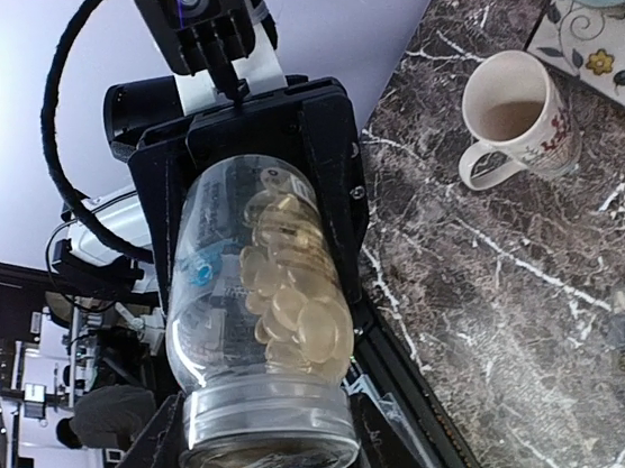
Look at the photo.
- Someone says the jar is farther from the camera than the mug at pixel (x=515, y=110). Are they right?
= no
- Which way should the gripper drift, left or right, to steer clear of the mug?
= left
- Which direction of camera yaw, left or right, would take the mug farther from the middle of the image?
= left
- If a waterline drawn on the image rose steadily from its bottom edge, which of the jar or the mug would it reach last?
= the mug
